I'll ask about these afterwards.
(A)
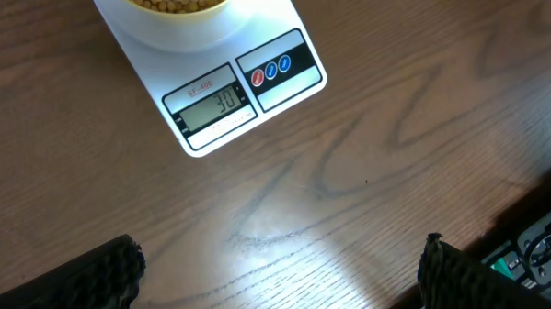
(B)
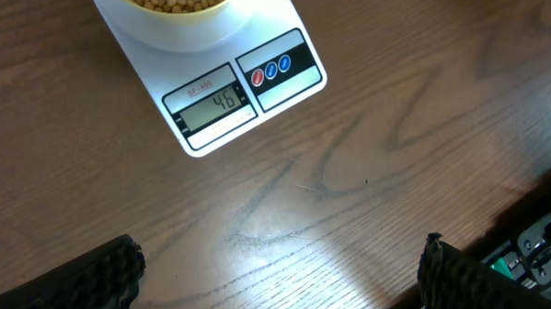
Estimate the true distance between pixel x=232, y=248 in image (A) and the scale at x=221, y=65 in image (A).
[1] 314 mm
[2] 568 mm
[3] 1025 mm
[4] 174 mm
4
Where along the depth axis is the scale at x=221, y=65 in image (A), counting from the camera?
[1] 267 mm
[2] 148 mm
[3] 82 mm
1
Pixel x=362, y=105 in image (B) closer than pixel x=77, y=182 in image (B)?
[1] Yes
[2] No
2
